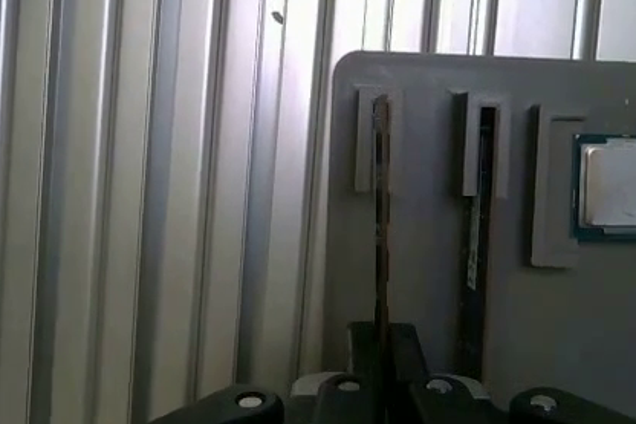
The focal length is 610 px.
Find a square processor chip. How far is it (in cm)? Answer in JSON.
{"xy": [621, 170], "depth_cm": 21.0}
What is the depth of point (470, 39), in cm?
22.6
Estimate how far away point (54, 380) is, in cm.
23.2
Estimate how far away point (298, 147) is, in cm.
22.8
